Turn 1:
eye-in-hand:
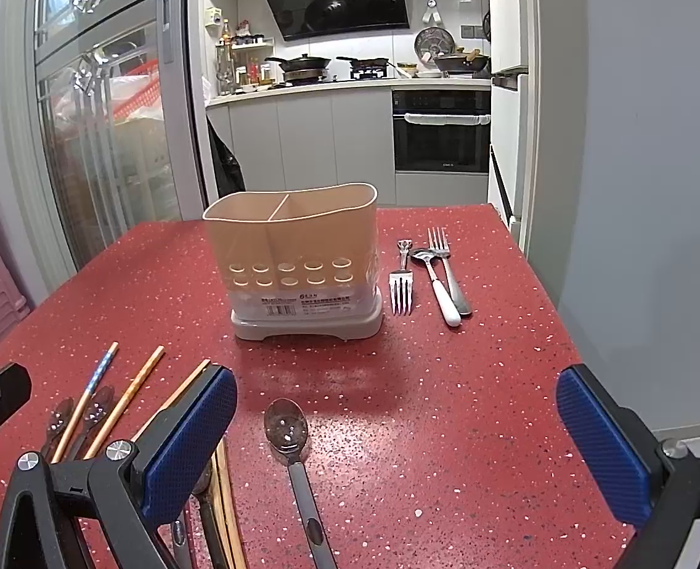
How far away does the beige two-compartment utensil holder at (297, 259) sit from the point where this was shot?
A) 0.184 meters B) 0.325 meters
B)

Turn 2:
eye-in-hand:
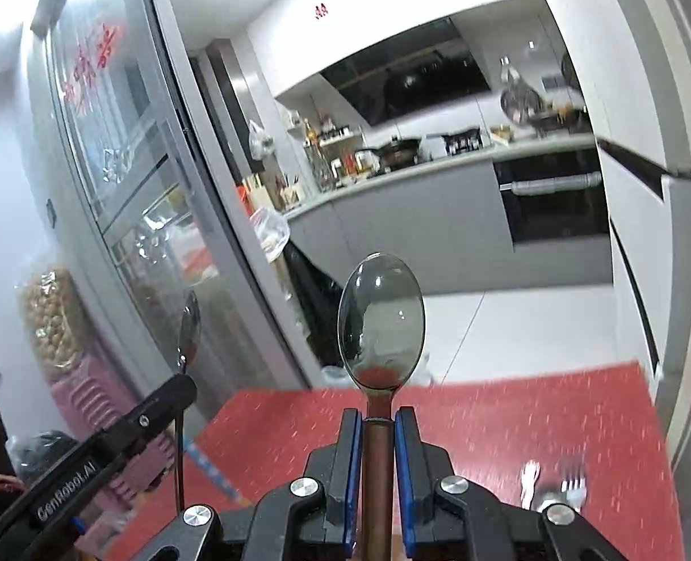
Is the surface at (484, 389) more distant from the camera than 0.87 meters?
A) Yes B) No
B)

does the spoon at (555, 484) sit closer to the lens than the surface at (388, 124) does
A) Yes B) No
A)

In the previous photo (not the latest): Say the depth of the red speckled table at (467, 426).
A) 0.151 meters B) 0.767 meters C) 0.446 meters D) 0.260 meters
D)

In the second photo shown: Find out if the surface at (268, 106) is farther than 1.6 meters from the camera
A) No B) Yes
B)

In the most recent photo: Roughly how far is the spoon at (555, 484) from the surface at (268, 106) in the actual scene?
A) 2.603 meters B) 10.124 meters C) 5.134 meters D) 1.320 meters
A)

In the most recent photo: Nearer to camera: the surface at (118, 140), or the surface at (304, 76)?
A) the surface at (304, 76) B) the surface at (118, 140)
B)

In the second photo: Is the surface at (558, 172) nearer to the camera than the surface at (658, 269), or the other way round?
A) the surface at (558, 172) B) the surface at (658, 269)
B)

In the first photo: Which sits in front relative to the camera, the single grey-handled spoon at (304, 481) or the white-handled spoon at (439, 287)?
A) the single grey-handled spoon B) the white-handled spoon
A)

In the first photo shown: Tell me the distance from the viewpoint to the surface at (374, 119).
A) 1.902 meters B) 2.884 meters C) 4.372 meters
A)

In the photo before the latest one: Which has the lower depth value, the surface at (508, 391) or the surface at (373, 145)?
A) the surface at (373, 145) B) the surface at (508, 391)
B)

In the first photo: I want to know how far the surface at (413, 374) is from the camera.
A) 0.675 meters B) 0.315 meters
B)

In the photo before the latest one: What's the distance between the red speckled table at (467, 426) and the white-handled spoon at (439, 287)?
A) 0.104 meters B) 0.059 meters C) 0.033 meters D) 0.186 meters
D)

